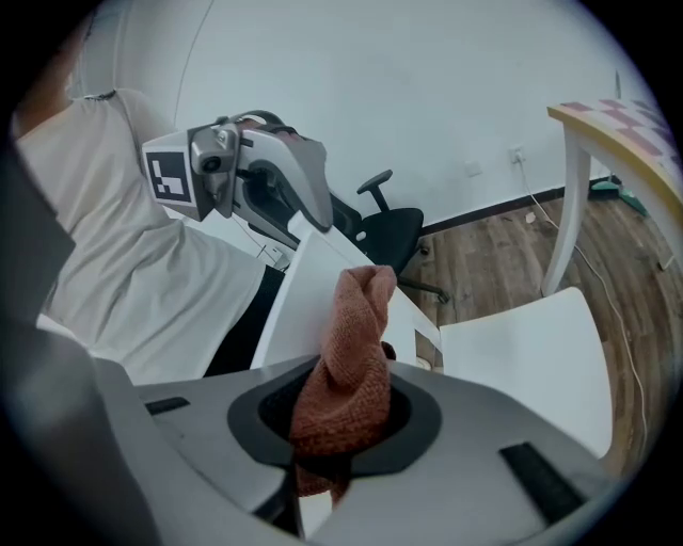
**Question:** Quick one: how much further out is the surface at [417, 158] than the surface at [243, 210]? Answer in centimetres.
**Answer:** About 57.1 centimetres.

